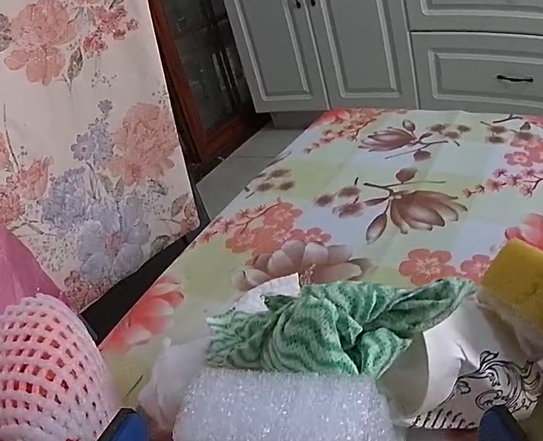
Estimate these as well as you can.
- Say the depth of the spot at 131,223. Report lengths in m. No need to be exact.
- Around 0.65 meters.
- How far apart are the spot at 7,32 and the spot at 214,30 in real space, point to point in m? No need to be exact.
- Around 1.81 meters.
- Estimate depth: the spot at 271,115. Report lengths in m. No need to be exact.
- Around 2.12 meters.
- Which of the two, the spot at 64,107 or the spot at 178,319, is further from the camera?
- The spot at 64,107.
- How far into the scene is the spot at 7,32, counting from the camera in m? No need to be exact.
- Around 0.46 meters.
- The spot at 483,22 is how far from the camera in m? No need to be exact.
- Around 1.35 meters.
- Camera-to-spot at 214,30 range in m? No need to be exact.
- Around 2.13 meters.
